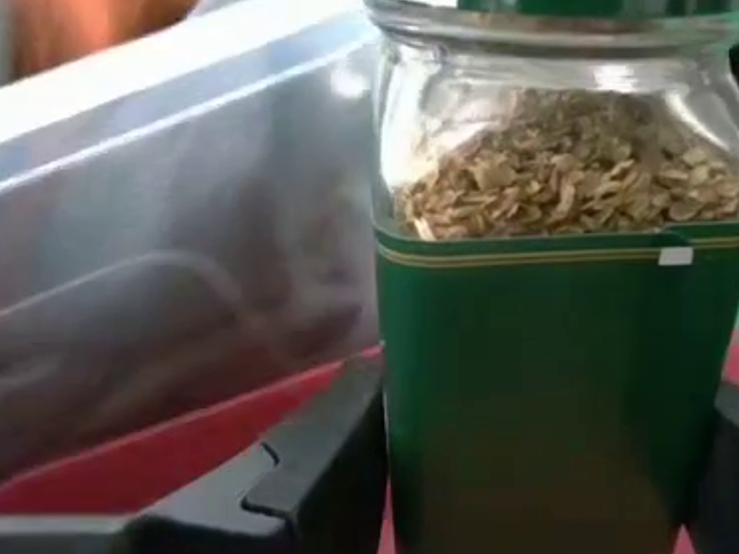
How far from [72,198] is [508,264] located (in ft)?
0.257

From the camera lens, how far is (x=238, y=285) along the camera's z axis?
0.503 feet

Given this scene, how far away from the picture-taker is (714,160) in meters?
0.060

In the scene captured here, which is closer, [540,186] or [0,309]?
[540,186]

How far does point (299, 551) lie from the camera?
62 mm

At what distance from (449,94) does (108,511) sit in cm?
15.1

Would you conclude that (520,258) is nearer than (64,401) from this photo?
Yes

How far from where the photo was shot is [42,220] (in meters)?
0.115

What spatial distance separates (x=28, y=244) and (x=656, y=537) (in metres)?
0.111

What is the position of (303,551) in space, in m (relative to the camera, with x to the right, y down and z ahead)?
(-0.006, 0.026, 0.063)

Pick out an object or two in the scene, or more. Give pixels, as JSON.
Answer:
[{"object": "clear bin", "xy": [62, 214]}]

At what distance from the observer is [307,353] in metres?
0.182

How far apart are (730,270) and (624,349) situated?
0.047 feet

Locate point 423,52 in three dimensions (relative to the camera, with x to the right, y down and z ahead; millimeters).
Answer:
(5, -22, 64)

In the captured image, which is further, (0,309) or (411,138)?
(0,309)

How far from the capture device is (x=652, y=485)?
7.7 centimetres

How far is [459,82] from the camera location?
0.203ft

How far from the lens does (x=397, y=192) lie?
65 millimetres
